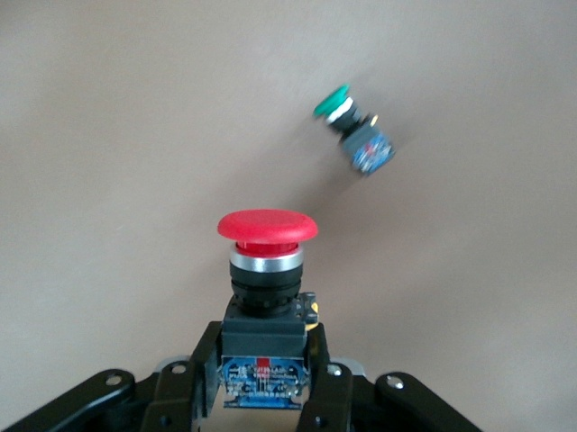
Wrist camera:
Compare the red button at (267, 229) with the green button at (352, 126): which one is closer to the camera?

The red button.

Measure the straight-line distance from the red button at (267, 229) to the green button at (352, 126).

21.0 cm.

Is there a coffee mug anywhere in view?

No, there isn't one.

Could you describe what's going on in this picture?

A black gripper at the bottom of the view has a push button with a wide red cap between its fingers. Another push button, this one with a green cap, lies further away on a plain, pale surface. Both have dark bodies with a blue part at the base.

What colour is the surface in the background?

The surface is a plain greyish beige.

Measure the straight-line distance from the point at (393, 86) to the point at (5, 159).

41.4 cm.

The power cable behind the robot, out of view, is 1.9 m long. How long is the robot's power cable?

The power cable is 1.9 m long.

